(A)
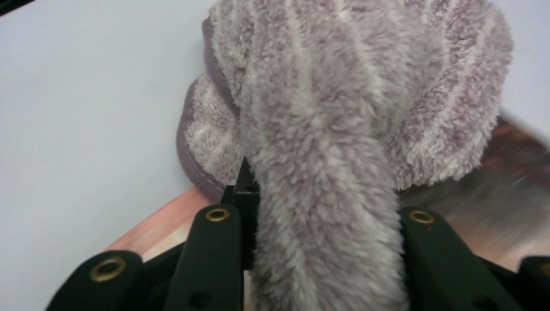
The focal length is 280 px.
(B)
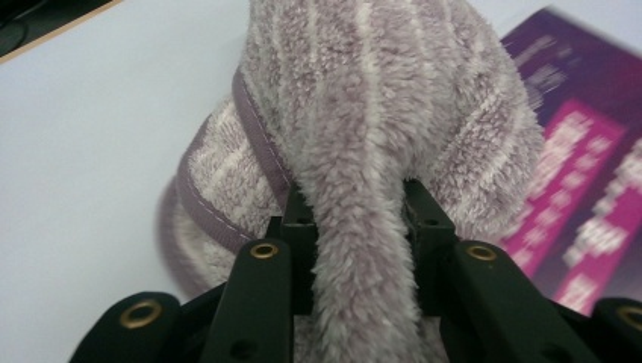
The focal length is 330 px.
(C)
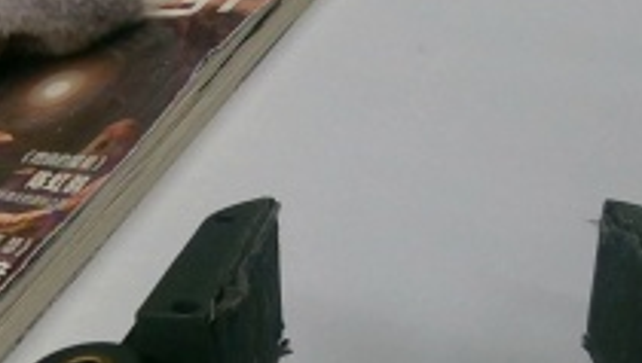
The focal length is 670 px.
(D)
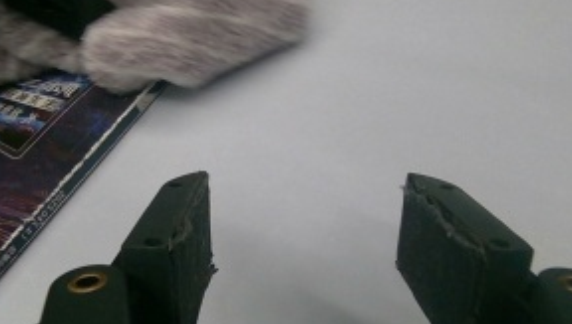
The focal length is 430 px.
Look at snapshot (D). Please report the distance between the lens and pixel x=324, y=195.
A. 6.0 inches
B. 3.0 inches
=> A
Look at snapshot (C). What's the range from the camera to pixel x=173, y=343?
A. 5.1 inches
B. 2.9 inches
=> B
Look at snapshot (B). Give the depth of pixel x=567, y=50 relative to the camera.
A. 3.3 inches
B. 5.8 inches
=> B
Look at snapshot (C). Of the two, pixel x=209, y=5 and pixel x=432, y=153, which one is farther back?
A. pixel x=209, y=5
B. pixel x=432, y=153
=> A
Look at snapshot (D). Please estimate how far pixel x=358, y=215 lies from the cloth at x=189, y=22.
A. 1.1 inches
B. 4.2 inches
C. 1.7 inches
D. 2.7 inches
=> B
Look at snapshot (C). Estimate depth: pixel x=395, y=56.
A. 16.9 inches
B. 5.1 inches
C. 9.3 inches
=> C
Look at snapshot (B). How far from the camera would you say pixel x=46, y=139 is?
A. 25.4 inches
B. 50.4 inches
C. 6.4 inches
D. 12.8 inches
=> C
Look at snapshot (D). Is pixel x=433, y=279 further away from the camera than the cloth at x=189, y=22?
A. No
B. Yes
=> A
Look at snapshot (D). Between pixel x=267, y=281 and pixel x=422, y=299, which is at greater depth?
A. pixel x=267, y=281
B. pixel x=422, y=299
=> A
